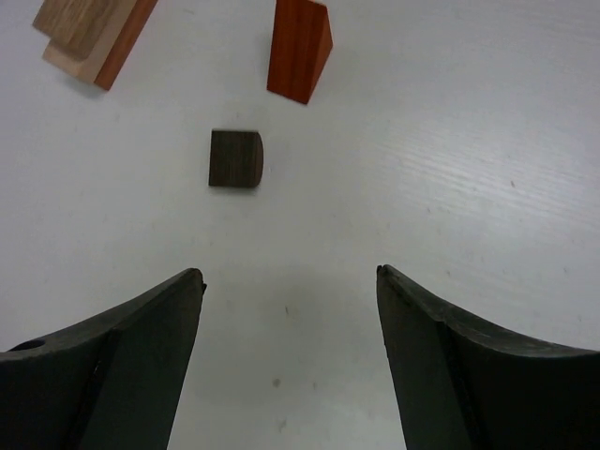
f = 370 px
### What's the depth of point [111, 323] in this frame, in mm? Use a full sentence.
Looking through the camera, point [111, 323] is about 89 mm away.

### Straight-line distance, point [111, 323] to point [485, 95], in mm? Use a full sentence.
Measured in 3D, the distance from point [111, 323] to point [485, 95] is 227 mm.

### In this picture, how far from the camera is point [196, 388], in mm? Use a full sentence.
By my estimate, point [196, 388] is 244 mm from the camera.

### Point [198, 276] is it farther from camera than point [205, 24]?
Nope

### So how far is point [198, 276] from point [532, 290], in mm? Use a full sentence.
The real-world distance between point [198, 276] and point [532, 290] is approximately 187 mm.

